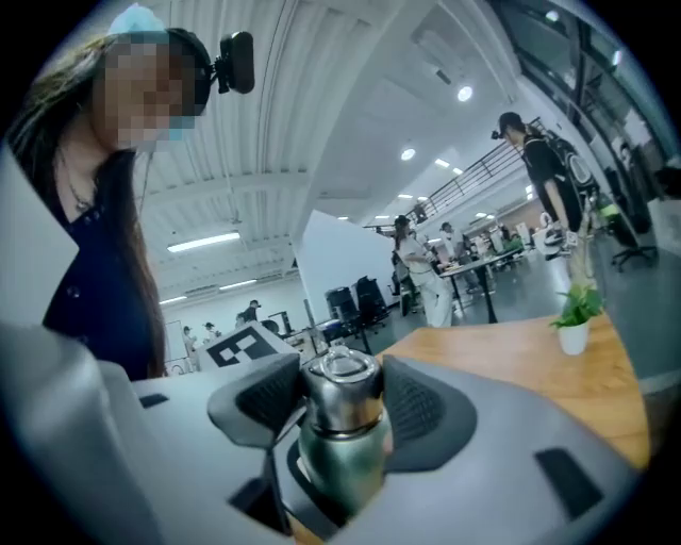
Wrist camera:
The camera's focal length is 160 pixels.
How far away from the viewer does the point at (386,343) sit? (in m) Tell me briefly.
2.32 m.
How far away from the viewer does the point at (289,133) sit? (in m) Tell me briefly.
1.33 m.
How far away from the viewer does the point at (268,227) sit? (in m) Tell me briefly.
2.87 m.
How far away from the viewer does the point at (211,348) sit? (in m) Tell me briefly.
0.11 m.
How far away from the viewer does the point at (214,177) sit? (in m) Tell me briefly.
1.43 m.
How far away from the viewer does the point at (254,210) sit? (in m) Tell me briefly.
2.29 m.
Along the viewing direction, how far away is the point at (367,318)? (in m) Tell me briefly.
3.32 m or so.
